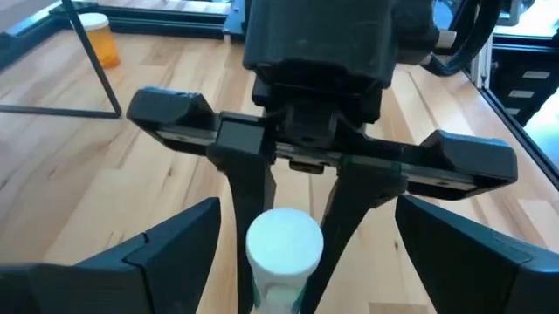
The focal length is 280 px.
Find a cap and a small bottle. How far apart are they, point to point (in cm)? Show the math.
Cap: at (93, 21), depth: about 39.0 cm
Small bottle: at (284, 235), depth: about 9.4 cm
Offset in the image plane: about 34.2 cm
Depth offset = 39.0 - 9.4 = 29.6 cm
Distance = sqrt(offset in the image plane^2 + depth offset^2) = sqrt(34.2^2 + 29.6^2) = 45.2 cm
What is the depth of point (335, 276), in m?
0.230
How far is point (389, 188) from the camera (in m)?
0.126
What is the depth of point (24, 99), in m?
0.365
